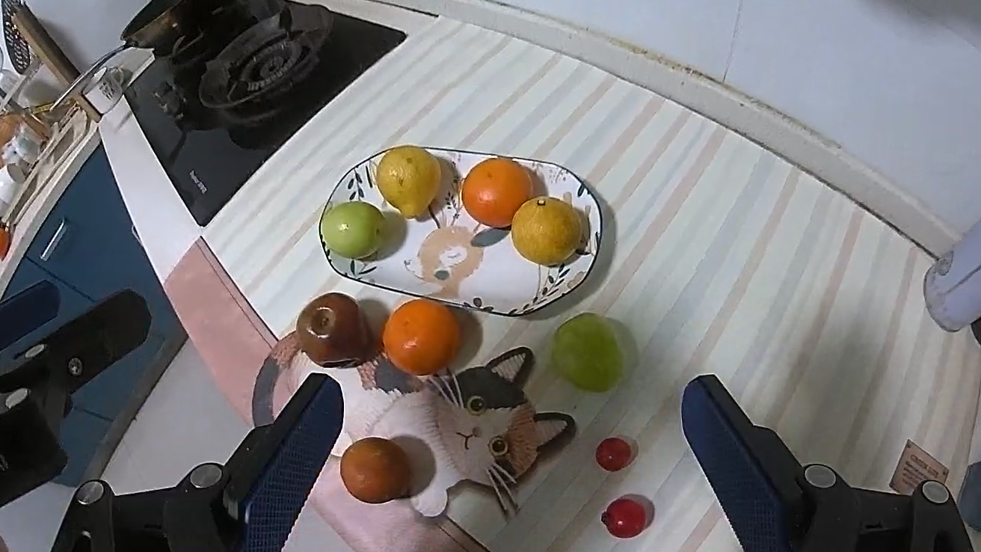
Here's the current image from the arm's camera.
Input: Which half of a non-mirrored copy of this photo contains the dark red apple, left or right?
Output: left
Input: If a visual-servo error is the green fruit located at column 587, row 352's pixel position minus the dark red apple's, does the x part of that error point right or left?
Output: right
